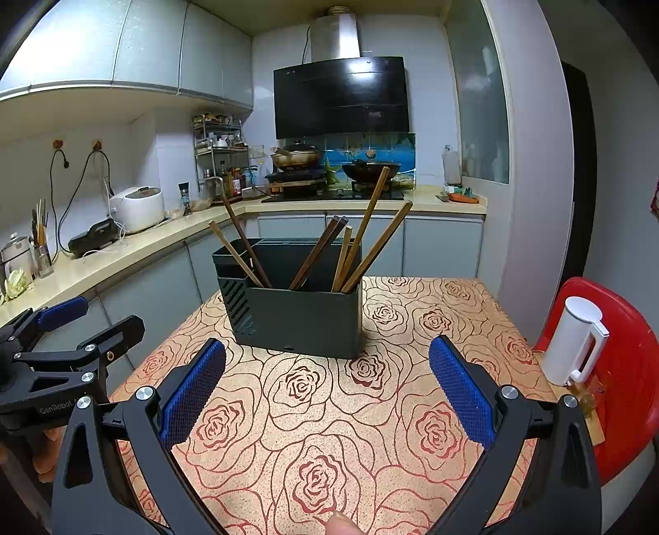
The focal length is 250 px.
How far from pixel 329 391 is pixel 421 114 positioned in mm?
1632

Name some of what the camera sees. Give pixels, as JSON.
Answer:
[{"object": "red chair", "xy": [630, 370]}]

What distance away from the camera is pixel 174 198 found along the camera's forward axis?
3.845 ft

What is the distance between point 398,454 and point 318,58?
1.866 meters

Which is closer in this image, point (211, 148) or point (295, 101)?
point (211, 148)

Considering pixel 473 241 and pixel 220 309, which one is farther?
pixel 473 241

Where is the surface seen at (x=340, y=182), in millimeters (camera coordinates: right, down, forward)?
(86, -585, 1628)

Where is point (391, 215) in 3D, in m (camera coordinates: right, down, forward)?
(0.287, -0.246, 1.095)

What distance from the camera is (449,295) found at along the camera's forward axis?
503 millimetres

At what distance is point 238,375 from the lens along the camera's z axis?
1.095 feet

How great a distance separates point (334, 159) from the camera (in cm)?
157.0

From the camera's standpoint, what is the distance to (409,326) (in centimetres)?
42.0

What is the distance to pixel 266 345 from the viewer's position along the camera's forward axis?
1.271ft

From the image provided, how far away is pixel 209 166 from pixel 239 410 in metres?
1.509

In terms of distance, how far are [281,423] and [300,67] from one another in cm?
178.0

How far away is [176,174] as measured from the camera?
3.847ft

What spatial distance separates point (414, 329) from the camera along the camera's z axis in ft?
1.342

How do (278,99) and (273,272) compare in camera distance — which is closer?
(273,272)
